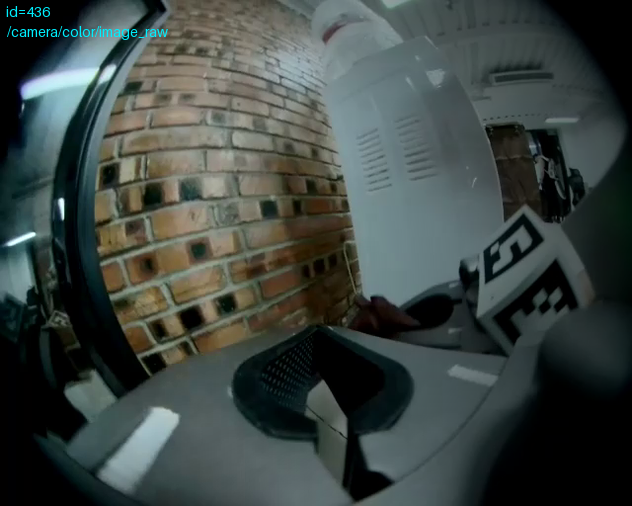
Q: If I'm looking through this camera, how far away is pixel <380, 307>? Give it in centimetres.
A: 16 centimetres
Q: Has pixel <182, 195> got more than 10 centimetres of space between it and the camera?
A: Yes
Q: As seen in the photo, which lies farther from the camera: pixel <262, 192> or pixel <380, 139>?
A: Pixel <262, 192>
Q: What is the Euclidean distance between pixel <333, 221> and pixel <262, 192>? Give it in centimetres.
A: 26 centimetres
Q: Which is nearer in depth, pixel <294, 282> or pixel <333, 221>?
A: Pixel <294, 282>
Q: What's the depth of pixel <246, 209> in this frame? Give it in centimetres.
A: 31 centimetres
